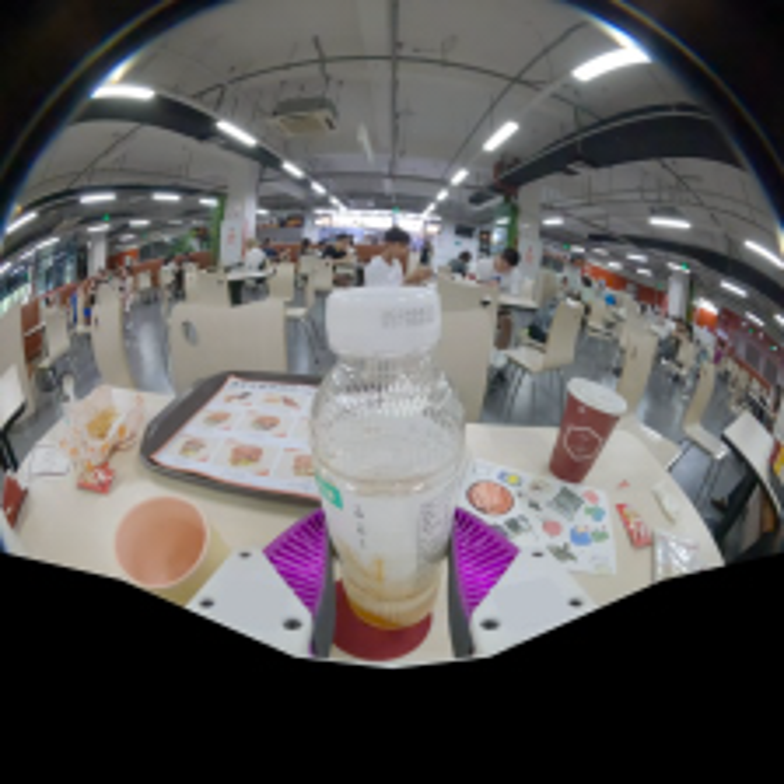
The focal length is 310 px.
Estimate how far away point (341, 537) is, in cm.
10.3
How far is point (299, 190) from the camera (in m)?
6.25
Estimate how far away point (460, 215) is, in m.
6.59
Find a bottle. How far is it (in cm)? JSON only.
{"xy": [386, 428], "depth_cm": 8.3}
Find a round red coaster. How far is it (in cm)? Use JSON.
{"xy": [351, 635], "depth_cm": 17.4}
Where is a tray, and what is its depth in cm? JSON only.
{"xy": [176, 411], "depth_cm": 38.3}
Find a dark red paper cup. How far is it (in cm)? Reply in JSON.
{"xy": [593, 411], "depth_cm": 30.8}
